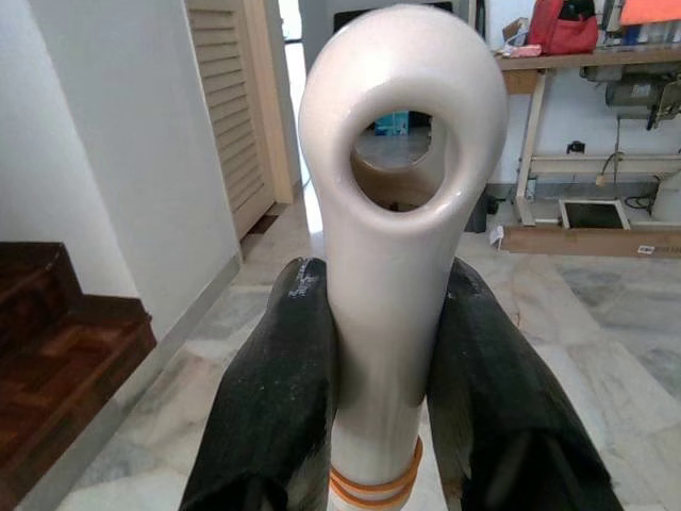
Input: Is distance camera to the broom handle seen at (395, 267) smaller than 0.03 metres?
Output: No.
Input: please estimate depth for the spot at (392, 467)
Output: Approximately 0.099 metres.
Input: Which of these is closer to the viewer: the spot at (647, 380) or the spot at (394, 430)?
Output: The spot at (394, 430).
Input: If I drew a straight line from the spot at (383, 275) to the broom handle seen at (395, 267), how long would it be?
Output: Approximately 0.002 metres.
